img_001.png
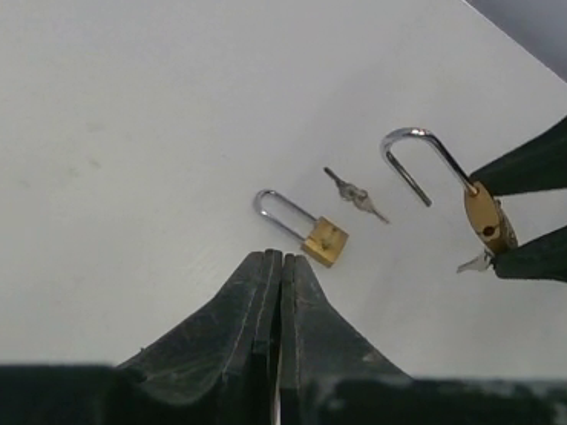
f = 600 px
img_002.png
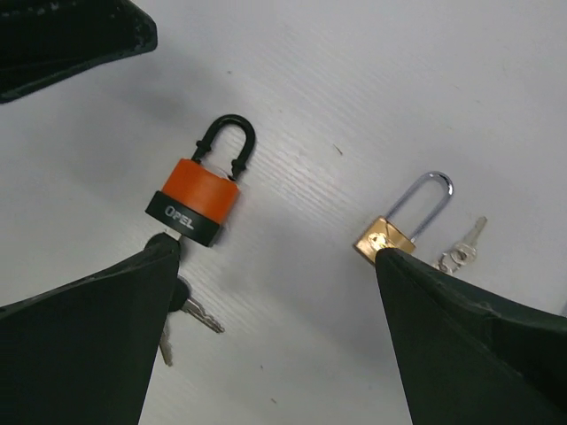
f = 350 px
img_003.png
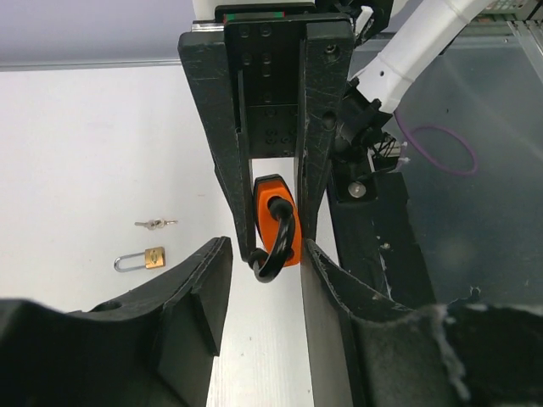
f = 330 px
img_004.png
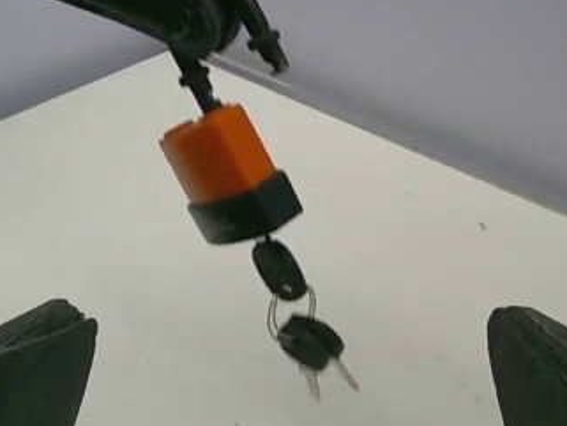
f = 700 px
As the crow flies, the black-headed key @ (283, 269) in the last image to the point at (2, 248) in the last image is 47.7 cm.
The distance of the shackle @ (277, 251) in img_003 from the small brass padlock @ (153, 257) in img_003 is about 40.8 cm.
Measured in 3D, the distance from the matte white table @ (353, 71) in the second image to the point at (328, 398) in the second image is 21.8 cm.
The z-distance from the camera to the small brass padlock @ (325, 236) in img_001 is 43.8 cm.
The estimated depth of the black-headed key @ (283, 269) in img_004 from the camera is 23.4 cm.
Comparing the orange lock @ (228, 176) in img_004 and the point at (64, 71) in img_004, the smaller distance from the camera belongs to the orange lock @ (228, 176) in img_004.
